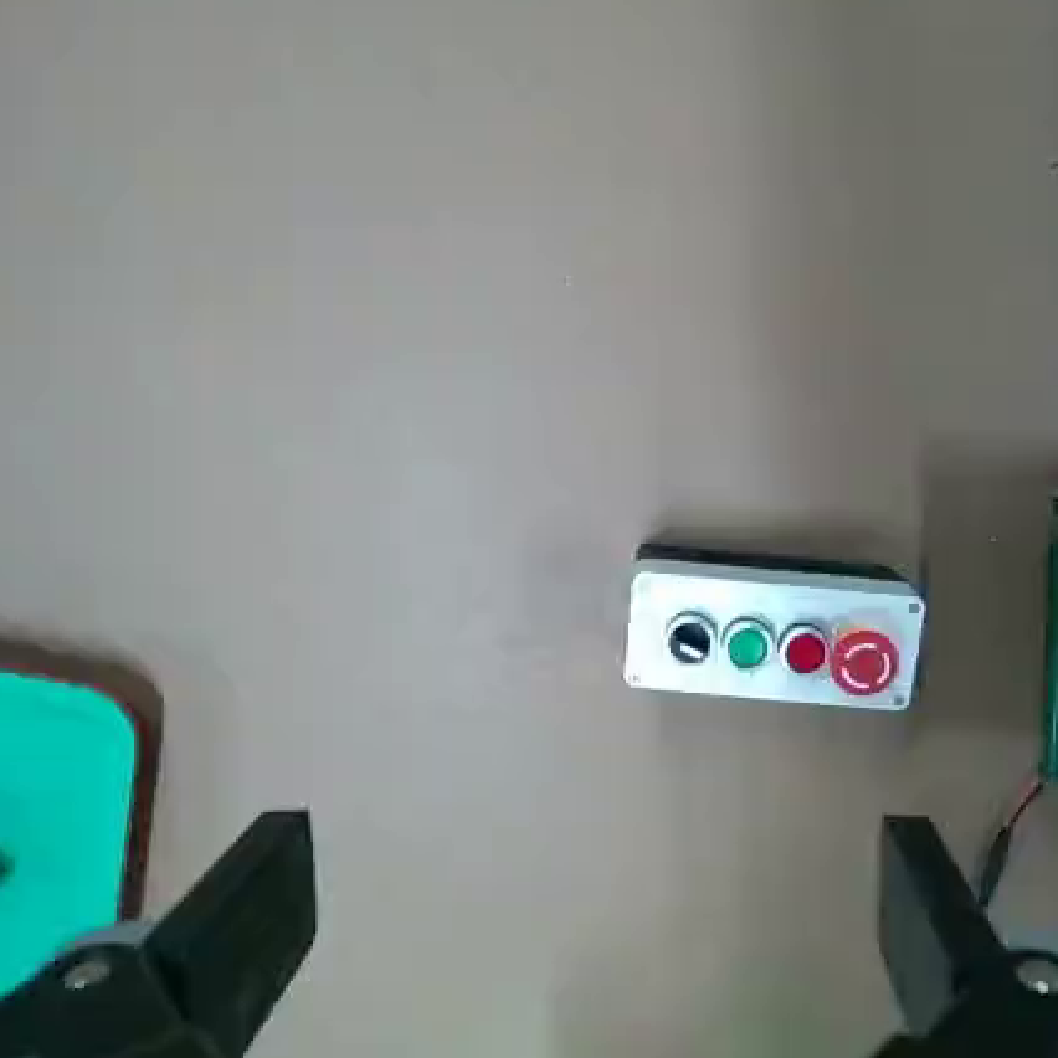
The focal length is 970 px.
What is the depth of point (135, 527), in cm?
61.5
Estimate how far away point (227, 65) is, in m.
0.56
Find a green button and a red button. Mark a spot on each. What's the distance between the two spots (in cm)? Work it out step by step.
Green button: pixel (746, 646), depth ≈ 55.2 cm
Red button: pixel (863, 654), depth ≈ 54.6 cm
Offset across the image ≈ 6.6 cm
Depth offset = 55.2 − 54.6 = 0.6 cm
Straight-line distance = √(offset across the image² + depth offset²) = √(6.6² + 0.6²) = 6.6 cm
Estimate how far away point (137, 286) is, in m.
0.58
